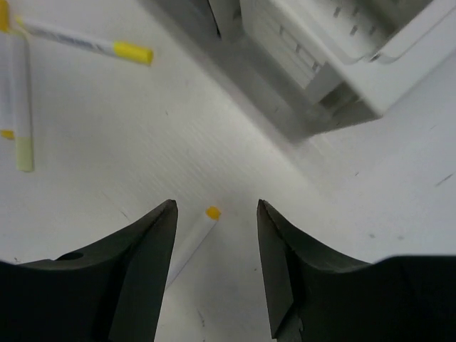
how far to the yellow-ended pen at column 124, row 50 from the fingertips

Roughly 16.7 centimeters

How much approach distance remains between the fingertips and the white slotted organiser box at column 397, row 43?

Roughly 1.3 centimeters

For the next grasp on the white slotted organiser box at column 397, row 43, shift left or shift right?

Right

